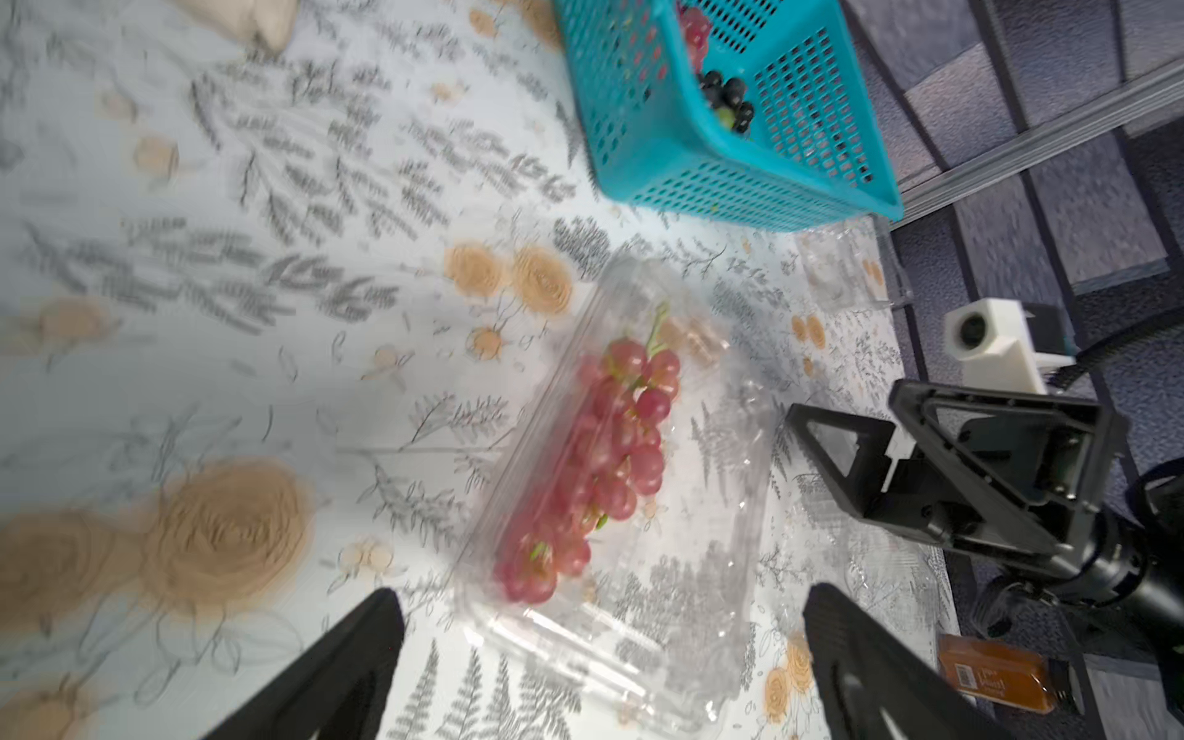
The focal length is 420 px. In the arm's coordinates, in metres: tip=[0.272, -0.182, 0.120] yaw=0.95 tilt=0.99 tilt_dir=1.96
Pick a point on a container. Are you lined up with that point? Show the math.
Container: at (639, 630)
Where the gripper would land if lowered straight down: (433, 563)
Error right in the picture ≈ 0.119 m
Error up in the picture ≈ -0.039 m
Picture right, in the arm's axes = (cos(yaw), sin(yaw)) = (cos(0.95), sin(0.95)) = (0.582, 0.813)
Picture up, in the arm's axes = (-sin(yaw), cos(yaw)) = (-0.813, 0.582)
Move = error right · picture right + error up · picture up = 0.119 · (0.582, 0.813) + (-0.039) · (-0.813, 0.582) = (0.101, 0.074) m
Target = tip + move = (0.272, -0.182) + (0.101, 0.074) = (0.373, -0.108) m
Length of the move = √(0.101² + 0.074²) = 0.125 m
Lined up (within 0.02 m)? 0.125 ≥ 0.02, so no
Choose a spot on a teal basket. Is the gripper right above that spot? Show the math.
Teal basket: at (660, 111)
Where the gripper would land if lowered straight down: (433, 563)
Error right in the picture ≈ 0.067 m
Error up in the picture ≈ 0.209 m
Picture right, in the arm's axes = (cos(yaw), sin(yaw)) = (cos(0.95), sin(0.95)) = (0.582, 0.813)
Picture up, in the arm's axes = (-sin(yaw), cos(yaw)) = (-0.813, 0.582)
Move = error right · picture right + error up · picture up = 0.067 · (0.582, 0.813) + 0.209 · (-0.813, 0.582) = (-0.131, 0.176) m
Target = tip + move = (0.272, -0.182) + (-0.131, 0.176) = (0.141, -0.006) m
Length of the move = √((-0.131)² + 0.176²) = 0.219 m
Lined up (within 0.02 m)? 0.219 ≥ 0.02, so no
